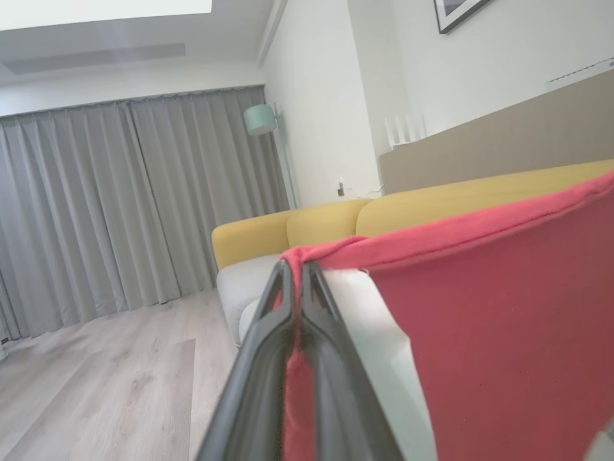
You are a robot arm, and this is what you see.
Please report the distance between the lens and pixel column 62, row 241. 9.3 feet
Compute the norm of the vector from pixel column 74, row 147 to pixel column 62, row 241. 2.9 feet
What's the depth of pixel column 74, row 147 in this frame? 9.4 feet
